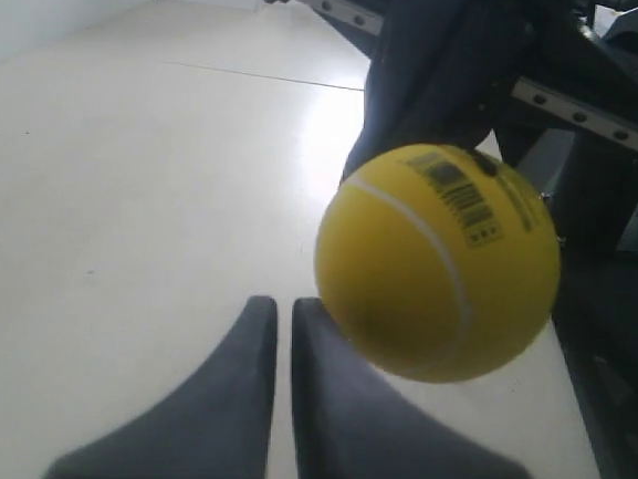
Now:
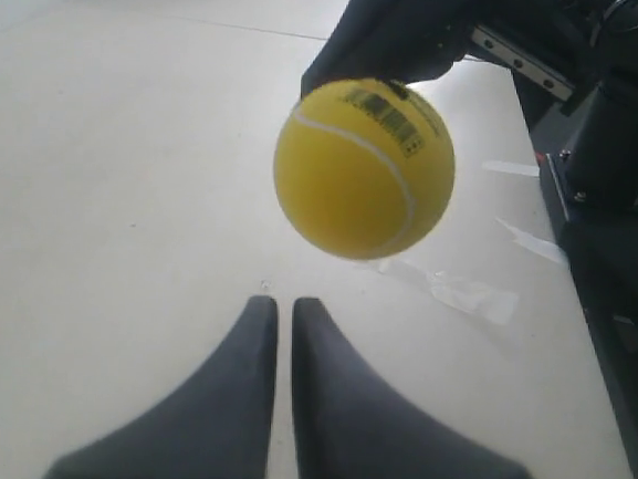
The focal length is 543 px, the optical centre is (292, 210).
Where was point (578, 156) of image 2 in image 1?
[559, 200]
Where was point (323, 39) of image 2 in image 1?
[308, 83]
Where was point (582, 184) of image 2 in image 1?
[563, 228]
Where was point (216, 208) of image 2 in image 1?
[190, 250]
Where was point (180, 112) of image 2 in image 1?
[161, 152]
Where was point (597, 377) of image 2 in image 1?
[583, 433]
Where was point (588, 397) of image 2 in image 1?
[574, 455]
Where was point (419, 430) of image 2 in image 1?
on the gripper
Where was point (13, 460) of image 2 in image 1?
out of view
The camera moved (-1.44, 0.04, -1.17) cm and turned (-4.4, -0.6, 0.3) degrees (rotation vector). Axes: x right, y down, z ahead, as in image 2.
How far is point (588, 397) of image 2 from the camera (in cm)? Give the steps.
Match in image 1: (574, 455)
Lens distortion: small
With the camera's turn undone = (574, 455) rotated by (4.4, 0.6, -0.3) degrees = (574, 406)
Shift in x = 574 − 588 = -14 px
Pixels from centre = 574 − 292 = 282 px
Depth = (focal length × move right − pixels from centre × move ahead) ÷ shift = (543 × (-1.44) − 282 × (-1.17)) ÷ (-14) = (-781.92 − (-329.94)) ÷ (-14) = -451.98 ÷ (-14) = 32.3 cm
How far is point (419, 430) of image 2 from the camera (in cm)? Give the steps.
Match in image 1: it moves with the camera, so can't triangulate
Estimated depth ≈ 7.3 cm
